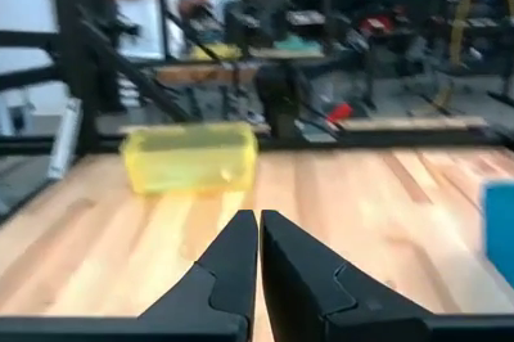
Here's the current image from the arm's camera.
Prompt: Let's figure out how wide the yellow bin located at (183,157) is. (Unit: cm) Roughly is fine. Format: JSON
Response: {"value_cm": 18}

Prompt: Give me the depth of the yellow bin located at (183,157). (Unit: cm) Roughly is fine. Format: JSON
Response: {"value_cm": 58}

